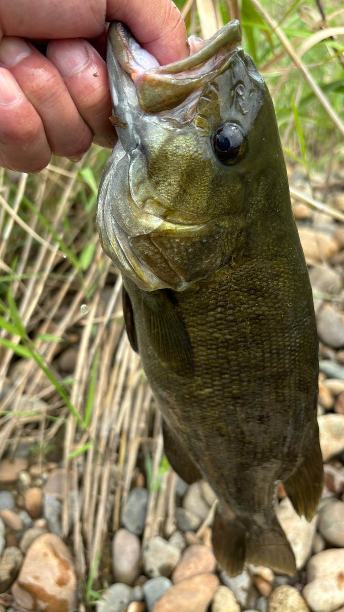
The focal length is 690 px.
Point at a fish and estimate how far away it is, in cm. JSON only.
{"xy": [217, 281], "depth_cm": 32.1}
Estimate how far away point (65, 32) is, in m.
0.285
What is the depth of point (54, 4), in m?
0.273
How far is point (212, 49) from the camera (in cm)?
28.0
